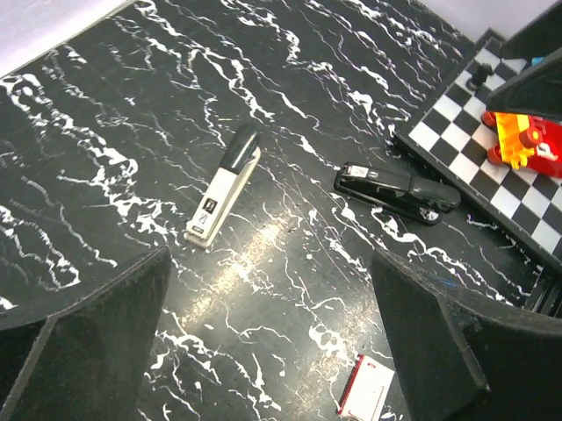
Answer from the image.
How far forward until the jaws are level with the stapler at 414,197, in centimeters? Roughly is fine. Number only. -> 21
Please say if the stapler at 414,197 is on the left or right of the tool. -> right
